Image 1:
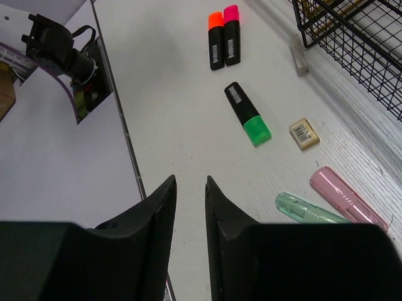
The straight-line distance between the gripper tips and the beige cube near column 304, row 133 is 195 mm.
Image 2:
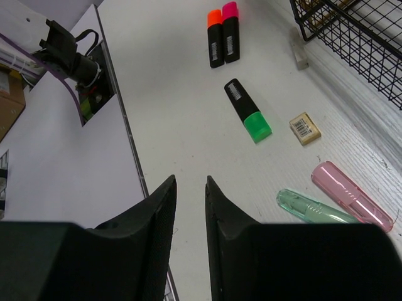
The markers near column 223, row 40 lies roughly 318 mm from the fingertips.
